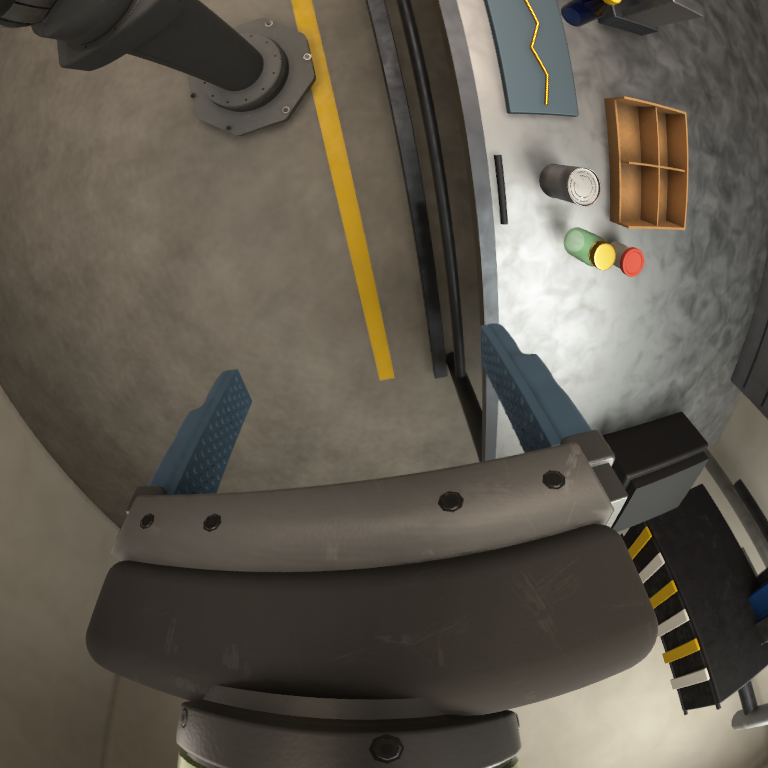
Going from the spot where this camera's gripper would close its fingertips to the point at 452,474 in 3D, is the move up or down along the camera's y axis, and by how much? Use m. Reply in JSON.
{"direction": "down", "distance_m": 0.026}

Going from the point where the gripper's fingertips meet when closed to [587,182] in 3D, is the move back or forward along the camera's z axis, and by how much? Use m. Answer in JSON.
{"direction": "forward", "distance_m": 0.207}

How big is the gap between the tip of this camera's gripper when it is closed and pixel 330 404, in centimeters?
157.2

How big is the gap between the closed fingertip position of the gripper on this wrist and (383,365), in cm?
142.3

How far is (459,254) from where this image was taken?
128.6cm

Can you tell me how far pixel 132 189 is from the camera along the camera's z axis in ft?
3.296

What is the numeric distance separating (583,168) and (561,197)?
6.0 centimetres

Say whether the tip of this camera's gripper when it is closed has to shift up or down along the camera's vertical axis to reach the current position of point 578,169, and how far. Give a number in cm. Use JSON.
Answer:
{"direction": "up", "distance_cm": 28.0}

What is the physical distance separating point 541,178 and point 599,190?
98mm

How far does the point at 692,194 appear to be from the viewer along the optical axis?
41.4cm

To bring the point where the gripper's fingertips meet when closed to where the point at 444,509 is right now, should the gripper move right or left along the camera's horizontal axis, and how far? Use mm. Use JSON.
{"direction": "right", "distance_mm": 23}

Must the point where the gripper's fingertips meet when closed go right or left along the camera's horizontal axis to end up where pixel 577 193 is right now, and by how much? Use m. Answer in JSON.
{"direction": "right", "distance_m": 0.276}

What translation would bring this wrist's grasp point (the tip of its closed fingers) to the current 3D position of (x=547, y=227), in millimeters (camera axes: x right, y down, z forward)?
(278, -247, 328)

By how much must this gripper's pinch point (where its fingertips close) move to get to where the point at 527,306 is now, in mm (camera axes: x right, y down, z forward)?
(266, -129, 413)

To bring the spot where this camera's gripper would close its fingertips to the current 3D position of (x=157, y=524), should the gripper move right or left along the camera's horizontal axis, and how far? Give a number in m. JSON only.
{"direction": "left", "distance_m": 0.042}

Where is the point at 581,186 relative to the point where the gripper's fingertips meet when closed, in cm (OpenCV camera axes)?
(28.0, -26.0, 21.0)

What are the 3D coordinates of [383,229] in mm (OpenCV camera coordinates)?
(-2, -583, 1219)

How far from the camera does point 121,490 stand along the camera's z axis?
2154mm

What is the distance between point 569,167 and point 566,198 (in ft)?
0.154

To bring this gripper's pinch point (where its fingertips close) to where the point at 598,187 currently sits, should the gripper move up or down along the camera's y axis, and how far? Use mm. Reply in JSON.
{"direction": "up", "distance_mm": 265}
